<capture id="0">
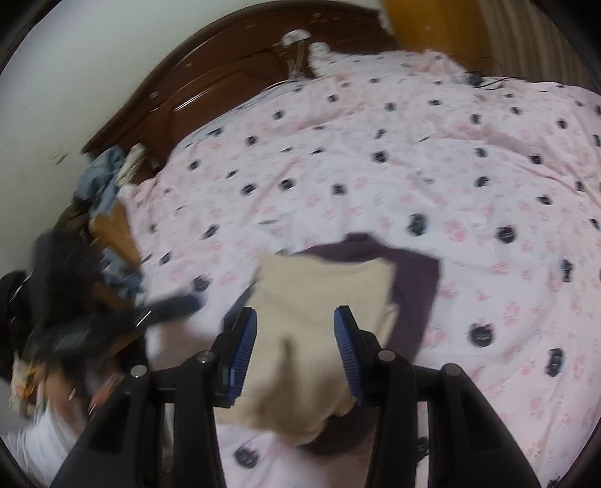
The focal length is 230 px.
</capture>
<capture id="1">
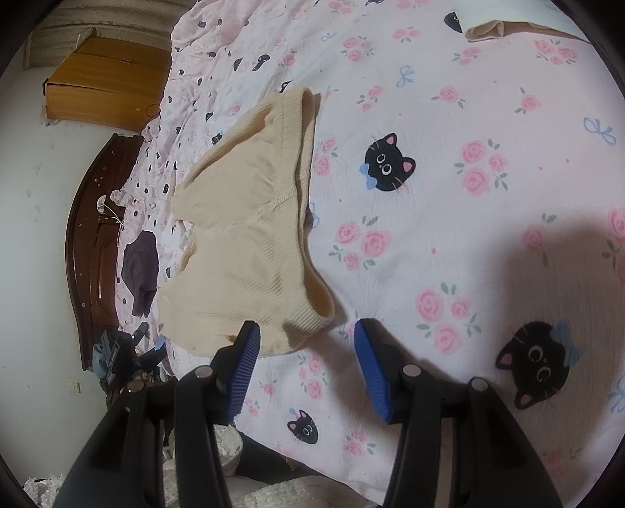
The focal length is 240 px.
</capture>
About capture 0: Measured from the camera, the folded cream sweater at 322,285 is sixteen centimetres away.
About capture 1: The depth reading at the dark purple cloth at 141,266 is fifty-four centimetres.
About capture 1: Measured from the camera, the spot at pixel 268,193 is eighteen centimetres away.
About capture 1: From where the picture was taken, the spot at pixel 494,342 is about six centimetres away.
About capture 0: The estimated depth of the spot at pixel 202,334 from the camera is twenty-six centimetres.
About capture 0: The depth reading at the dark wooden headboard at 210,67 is sixty-seven centimetres.
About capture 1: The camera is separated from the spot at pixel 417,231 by ten centimetres.
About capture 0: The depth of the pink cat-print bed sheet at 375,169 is thirty-five centimetres.
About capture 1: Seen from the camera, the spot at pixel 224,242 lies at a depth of twenty-two centimetres.
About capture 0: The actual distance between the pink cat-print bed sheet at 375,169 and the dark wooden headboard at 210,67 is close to eighty-five centimetres.
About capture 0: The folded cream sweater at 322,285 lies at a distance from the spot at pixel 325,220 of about seventeen centimetres.
